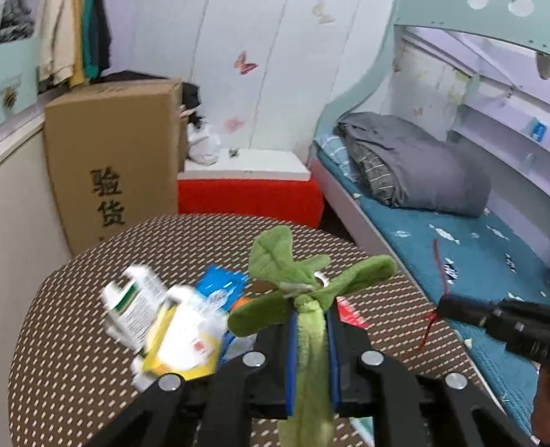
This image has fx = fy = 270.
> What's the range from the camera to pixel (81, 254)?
approximately 31.6 cm
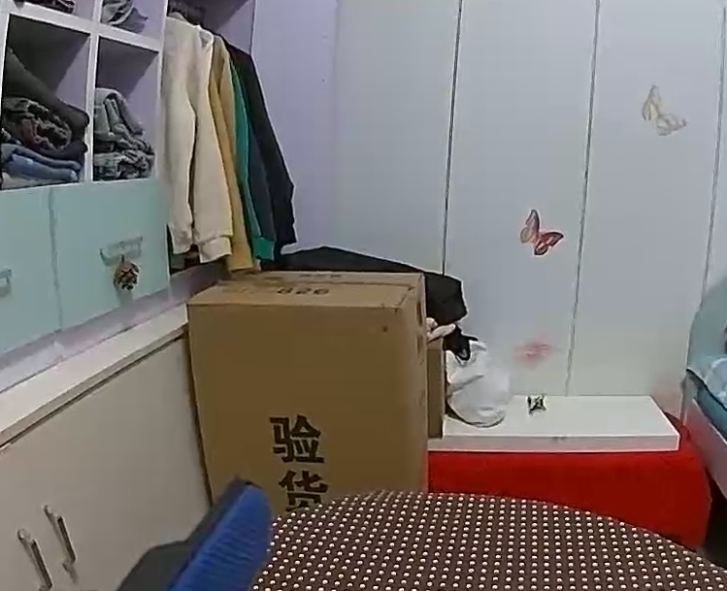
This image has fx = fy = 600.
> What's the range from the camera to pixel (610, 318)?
approximately 167.0 cm
